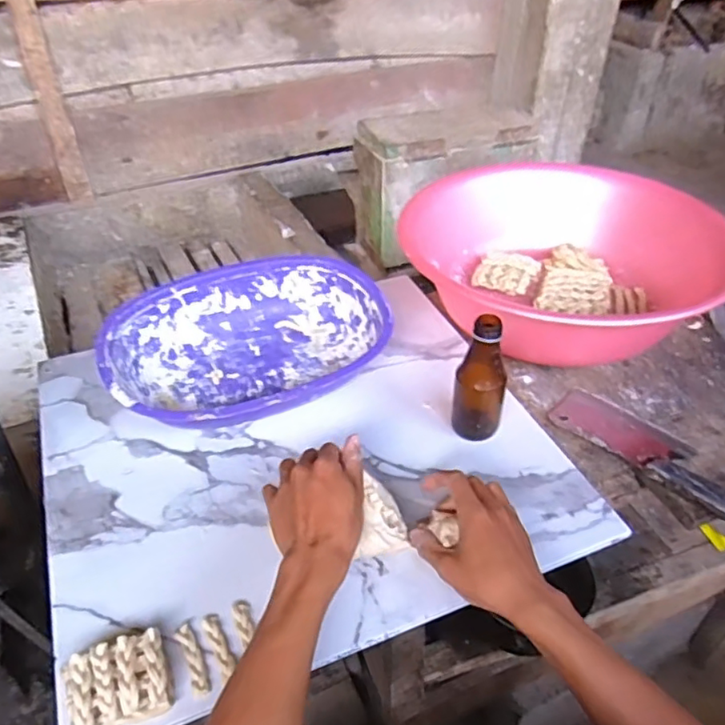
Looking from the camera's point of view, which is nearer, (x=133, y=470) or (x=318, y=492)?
(x=318, y=492)

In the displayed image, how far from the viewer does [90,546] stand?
53.0 centimetres

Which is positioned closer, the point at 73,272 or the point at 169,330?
the point at 169,330

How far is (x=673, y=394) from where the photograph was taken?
69.0 cm

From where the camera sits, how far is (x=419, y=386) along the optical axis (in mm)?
685

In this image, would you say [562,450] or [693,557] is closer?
[562,450]

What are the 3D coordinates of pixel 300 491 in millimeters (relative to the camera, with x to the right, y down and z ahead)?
(-49, 106, 466)

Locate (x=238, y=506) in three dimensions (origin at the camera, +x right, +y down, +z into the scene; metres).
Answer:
(-0.118, 0.142, 0.559)

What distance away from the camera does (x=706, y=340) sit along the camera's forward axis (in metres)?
0.777

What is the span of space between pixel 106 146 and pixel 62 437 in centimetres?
122.2

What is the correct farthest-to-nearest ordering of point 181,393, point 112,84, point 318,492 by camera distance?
point 112,84 > point 181,393 > point 318,492

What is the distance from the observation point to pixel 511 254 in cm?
91.3

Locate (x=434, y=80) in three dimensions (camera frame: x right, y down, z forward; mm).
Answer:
(237, -873, 2039)

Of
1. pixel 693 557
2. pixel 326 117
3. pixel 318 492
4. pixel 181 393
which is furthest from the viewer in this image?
pixel 326 117

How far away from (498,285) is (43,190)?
1.270 meters

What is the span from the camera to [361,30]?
1842mm

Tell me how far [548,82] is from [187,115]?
108.0cm

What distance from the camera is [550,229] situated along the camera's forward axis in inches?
37.30

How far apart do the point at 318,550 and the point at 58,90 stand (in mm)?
1515

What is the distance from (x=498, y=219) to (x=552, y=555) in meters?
0.580

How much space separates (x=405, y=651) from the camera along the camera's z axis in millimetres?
662

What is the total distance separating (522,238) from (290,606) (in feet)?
2.365

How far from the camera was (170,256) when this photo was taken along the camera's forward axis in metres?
1.717
